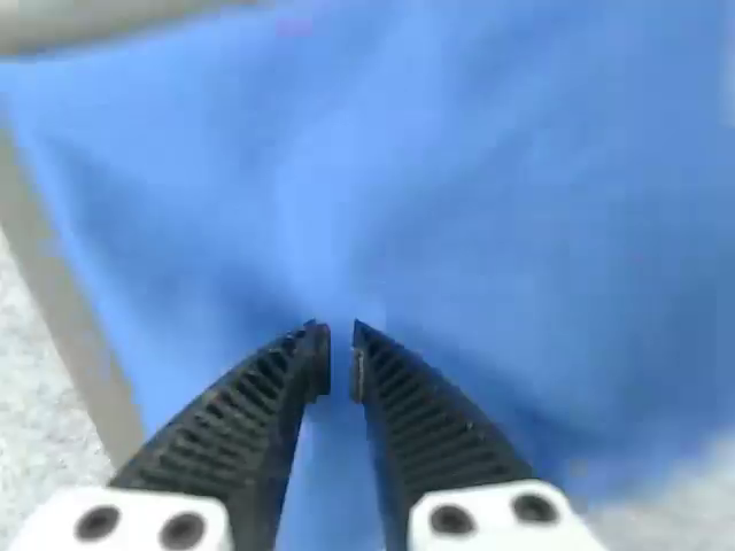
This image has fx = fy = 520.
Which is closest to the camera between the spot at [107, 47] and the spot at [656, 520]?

spot at [107, 47]

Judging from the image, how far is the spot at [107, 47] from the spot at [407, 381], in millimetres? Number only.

120

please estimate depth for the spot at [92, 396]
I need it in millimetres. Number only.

176

